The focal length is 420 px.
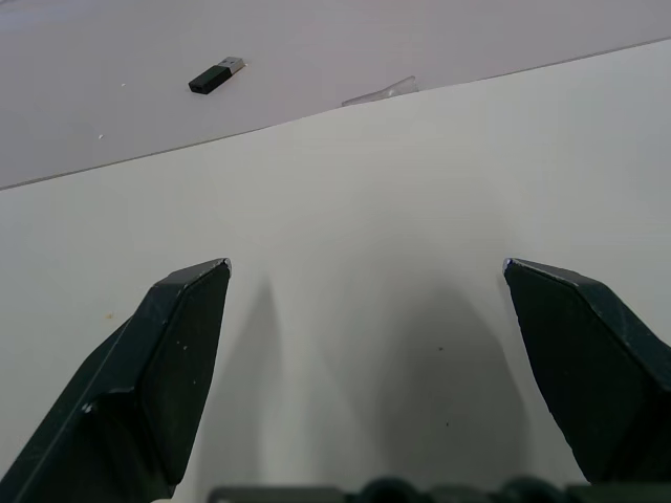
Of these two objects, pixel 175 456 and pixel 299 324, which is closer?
pixel 175 456

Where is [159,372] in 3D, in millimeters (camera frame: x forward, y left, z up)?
(63, 27, -18)

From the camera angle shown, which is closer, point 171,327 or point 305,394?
point 171,327

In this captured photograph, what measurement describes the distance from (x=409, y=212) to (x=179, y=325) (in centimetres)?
9.3

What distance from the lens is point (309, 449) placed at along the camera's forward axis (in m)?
0.099

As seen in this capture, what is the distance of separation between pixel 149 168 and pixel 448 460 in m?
0.169

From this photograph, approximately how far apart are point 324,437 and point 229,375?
3.3 cm

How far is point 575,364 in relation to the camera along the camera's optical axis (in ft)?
0.240

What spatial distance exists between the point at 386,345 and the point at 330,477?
36mm

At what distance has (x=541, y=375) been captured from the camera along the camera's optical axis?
83 mm

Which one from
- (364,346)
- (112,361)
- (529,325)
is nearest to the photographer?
(112,361)

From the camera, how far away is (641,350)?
0.202ft

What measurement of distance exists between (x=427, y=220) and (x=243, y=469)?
0.091 metres

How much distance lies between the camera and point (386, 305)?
121 mm

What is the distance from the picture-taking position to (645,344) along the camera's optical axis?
0.206 ft

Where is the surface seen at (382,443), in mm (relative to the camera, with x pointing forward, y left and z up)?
(98, -11, -45)

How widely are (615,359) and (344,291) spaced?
0.246 feet

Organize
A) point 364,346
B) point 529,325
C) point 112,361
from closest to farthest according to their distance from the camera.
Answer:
point 112,361, point 529,325, point 364,346

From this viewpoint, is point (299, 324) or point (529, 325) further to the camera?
point (299, 324)

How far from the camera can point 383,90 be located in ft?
0.662

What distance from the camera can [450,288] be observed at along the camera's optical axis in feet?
0.392

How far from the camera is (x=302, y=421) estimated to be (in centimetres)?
10.4

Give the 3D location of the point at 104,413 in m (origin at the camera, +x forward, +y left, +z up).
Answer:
(0.057, 0.032, -0.023)
